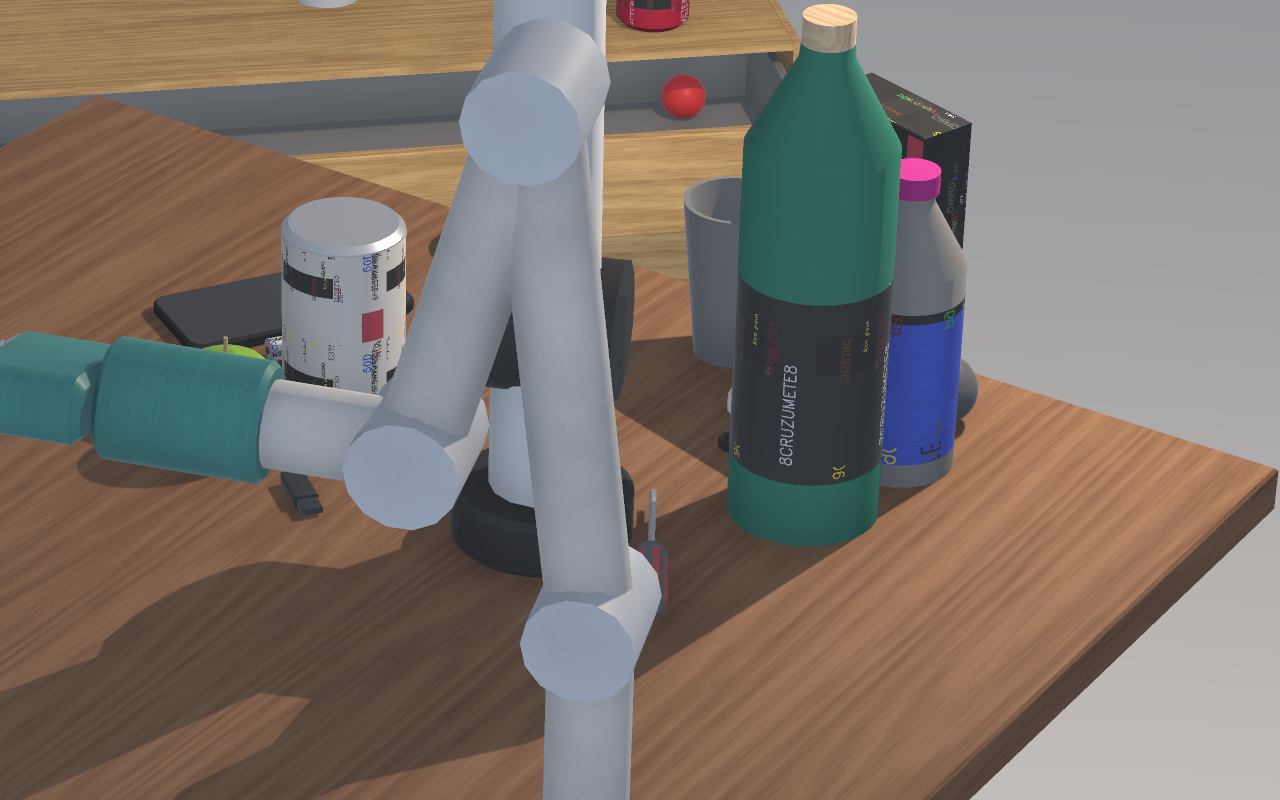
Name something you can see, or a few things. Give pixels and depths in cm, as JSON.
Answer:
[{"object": "bottle", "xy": [814, 297], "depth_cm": 248.8}, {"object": "can", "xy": [343, 293], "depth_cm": 264.5}]

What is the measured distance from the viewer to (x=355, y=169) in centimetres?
373.0

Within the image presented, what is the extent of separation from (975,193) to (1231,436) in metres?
0.57

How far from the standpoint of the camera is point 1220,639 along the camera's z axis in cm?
406.7

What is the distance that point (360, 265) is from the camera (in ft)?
8.66

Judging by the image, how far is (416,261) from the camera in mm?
2863

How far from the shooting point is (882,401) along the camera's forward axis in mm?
2552

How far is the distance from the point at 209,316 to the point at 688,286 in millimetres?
305

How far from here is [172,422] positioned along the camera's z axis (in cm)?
207.9

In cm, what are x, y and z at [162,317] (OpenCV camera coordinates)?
(-29.4, -5.1, 277.4)

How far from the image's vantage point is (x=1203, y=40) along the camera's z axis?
17.156 feet

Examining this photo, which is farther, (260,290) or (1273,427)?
(1273,427)

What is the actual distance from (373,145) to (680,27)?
28.9cm

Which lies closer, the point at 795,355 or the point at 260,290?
the point at 795,355

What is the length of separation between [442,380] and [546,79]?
6.56 inches

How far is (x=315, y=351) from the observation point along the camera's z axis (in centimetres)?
266.7

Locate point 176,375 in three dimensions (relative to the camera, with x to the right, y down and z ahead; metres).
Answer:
(-0.215, -0.011, 2.083)
